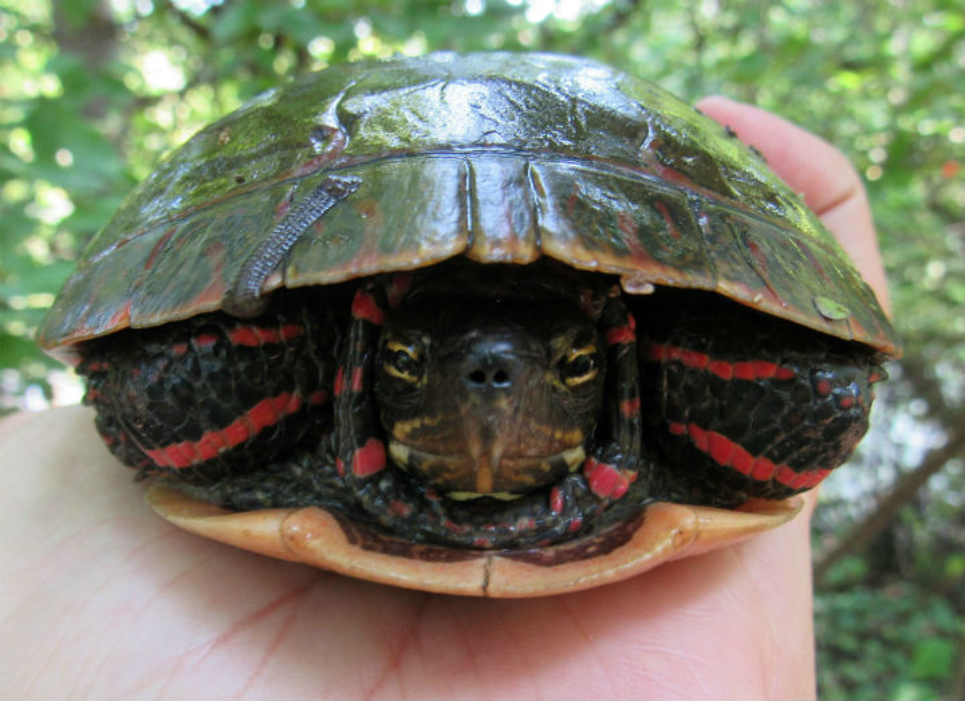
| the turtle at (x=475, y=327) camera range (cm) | 10.0 |
